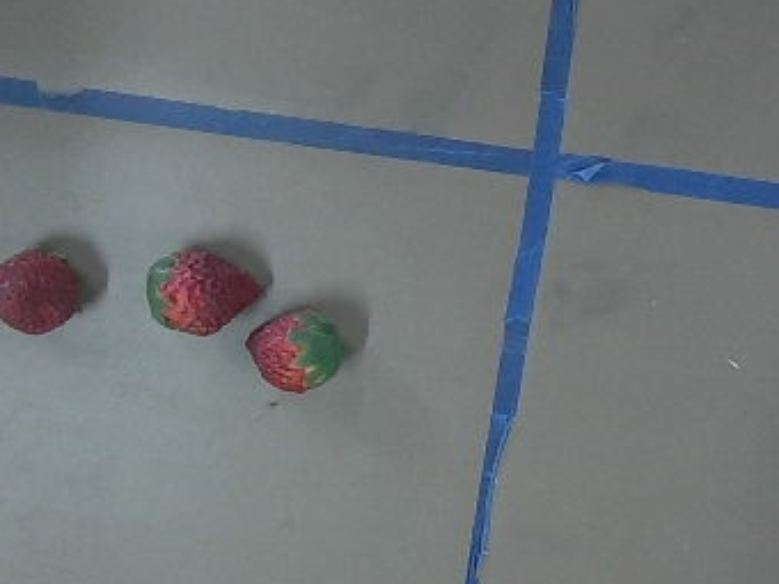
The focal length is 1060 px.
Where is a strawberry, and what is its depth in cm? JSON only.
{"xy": [198, 287], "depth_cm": 38.5}
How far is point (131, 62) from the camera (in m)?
0.387
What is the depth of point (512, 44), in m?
0.389
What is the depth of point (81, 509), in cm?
43.5
